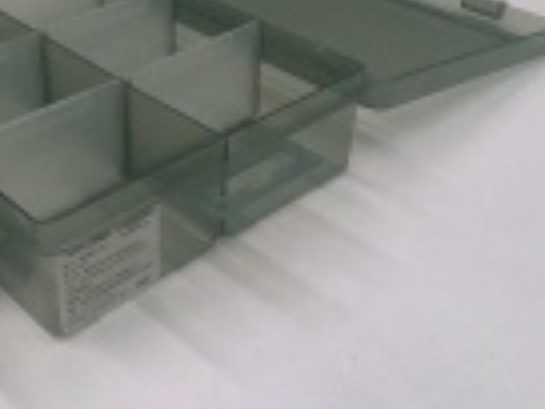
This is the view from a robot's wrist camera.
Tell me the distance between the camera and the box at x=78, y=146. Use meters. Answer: Around 0.270 metres.
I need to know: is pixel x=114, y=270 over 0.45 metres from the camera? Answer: No.
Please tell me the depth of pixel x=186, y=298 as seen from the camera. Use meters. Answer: Around 0.256 metres.
